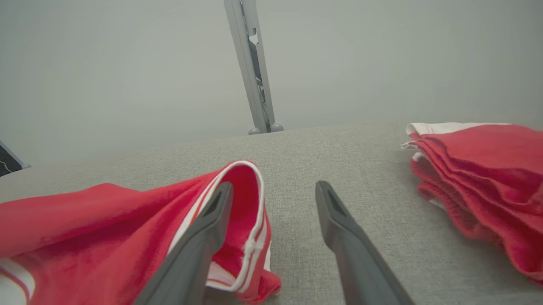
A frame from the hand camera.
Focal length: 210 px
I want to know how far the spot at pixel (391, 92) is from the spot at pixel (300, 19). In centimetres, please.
about 31.6 centimeters

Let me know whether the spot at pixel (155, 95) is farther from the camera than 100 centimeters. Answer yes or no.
no

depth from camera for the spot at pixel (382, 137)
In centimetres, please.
about 29.3 centimeters

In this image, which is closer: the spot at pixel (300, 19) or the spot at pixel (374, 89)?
the spot at pixel (300, 19)

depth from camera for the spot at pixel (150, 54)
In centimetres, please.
about 55.6 centimeters

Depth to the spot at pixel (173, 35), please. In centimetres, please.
about 52.6 centimeters

